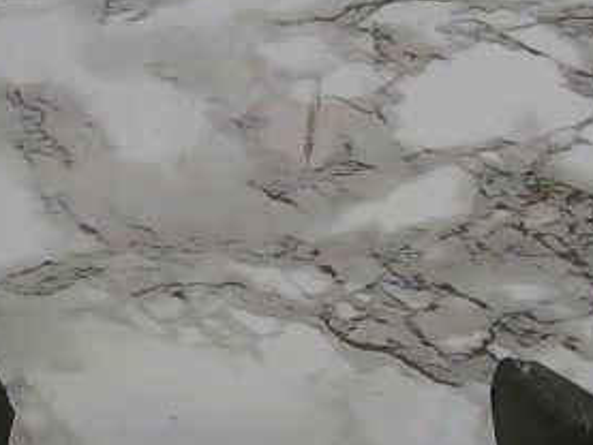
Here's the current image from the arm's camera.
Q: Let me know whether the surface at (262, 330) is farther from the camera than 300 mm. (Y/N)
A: N
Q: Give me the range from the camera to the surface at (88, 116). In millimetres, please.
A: 264 mm
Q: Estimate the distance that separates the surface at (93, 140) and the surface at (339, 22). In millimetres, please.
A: 87 mm
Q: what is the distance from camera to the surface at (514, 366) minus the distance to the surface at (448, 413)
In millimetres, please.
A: -57 mm
